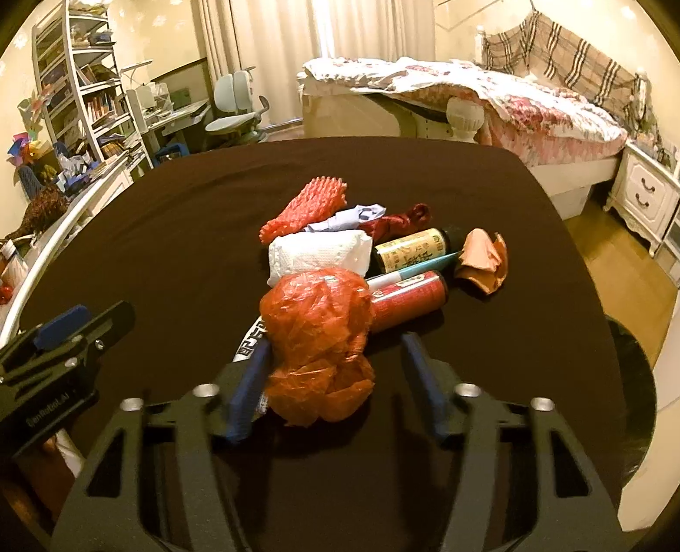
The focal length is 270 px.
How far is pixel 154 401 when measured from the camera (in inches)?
5.16

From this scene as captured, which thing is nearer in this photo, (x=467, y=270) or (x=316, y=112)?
(x=467, y=270)

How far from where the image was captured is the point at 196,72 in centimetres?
176.7

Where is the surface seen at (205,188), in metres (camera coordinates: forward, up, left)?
(0.333, 0.124, 0.191)

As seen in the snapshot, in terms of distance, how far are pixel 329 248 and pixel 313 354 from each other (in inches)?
2.80

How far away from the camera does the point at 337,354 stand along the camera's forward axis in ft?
0.339

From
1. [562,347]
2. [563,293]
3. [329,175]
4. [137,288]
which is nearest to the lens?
[562,347]

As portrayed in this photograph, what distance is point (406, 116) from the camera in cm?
72.9

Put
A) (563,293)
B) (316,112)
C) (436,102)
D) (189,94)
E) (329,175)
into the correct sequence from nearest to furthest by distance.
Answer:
(563,293), (329,175), (436,102), (316,112), (189,94)

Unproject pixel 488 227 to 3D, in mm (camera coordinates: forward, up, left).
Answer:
(209, 42, -131)

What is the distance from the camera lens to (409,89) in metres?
0.563

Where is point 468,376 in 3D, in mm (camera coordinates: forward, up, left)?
(128, -55, -70)

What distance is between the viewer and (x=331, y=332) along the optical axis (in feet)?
0.334

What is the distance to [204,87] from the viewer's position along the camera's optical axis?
1905 mm

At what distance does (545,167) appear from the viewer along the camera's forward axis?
70.7cm

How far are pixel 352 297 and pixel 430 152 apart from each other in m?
0.307

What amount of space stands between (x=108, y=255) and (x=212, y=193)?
0.172 m

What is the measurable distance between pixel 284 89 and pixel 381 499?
9.670ft

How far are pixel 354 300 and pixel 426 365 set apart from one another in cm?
3.9

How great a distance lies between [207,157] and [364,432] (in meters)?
0.532

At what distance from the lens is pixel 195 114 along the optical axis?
1537 millimetres

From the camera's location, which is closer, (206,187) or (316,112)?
(206,187)

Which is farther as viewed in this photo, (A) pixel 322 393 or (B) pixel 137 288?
(B) pixel 137 288
